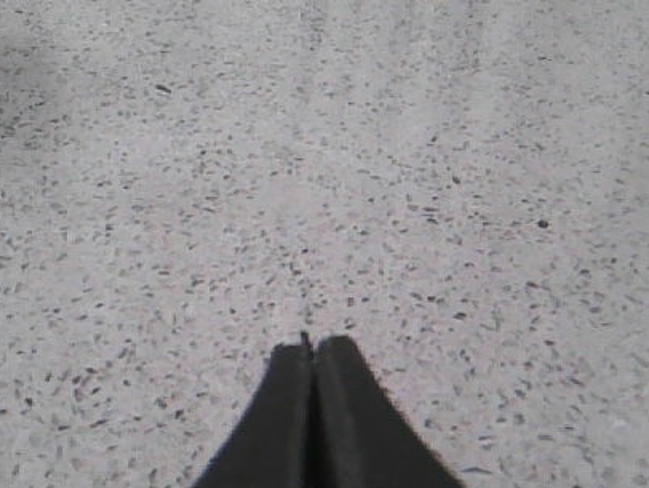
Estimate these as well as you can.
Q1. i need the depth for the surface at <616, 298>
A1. about 7.7 inches

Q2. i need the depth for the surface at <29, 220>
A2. about 8.1 inches

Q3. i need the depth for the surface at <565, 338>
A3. about 7.3 inches

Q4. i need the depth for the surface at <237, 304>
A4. about 7.4 inches

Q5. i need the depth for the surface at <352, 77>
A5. about 10.7 inches

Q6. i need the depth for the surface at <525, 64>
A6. about 11.2 inches

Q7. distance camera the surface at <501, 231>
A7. about 8.4 inches

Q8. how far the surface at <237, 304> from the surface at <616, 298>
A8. about 3.7 inches

